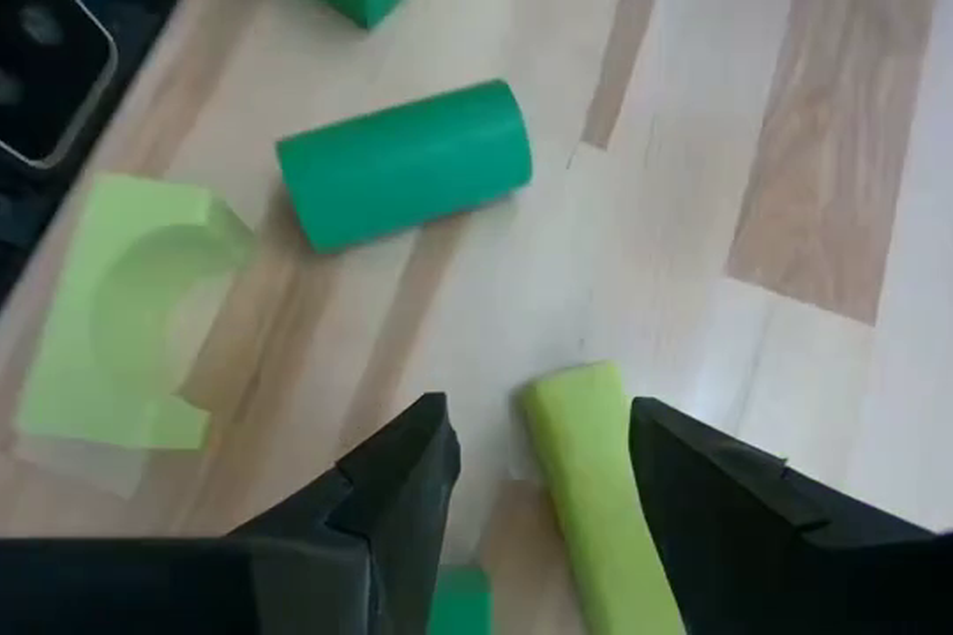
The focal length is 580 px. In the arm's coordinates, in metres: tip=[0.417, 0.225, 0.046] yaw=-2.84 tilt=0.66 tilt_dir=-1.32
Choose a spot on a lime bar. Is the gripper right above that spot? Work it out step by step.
Lime bar: pixel (595, 485)
Going straight down, the gripper lands at: (527, 438)
Offset right in the image ≈ 0.016 m
Offset up in the image ≈ -0.011 m
Image right, in the arm's axes = (cos(yaw), sin(yaw)) = (cos(-2.84), sin(-2.84)) = (-0.955, -0.297)
Image up, in the arm's axes = (-sin(yaw), cos(yaw)) = (0.297, -0.955)
Move = offset right × image right + offset up × image up = 0.016 × (-0.955, -0.297) + (-0.011) × (0.297, -0.955) = (-0.019, 0.006) m
New position = tip + move = (0.417, 0.225) + (-0.019, 0.006) = (0.398, 0.231) m
Distance to move = √((-0.019)² + 0.006²) = 0.01992 m
Lined up (within 0.02 m)? 0.01992 < 0.02, so yes
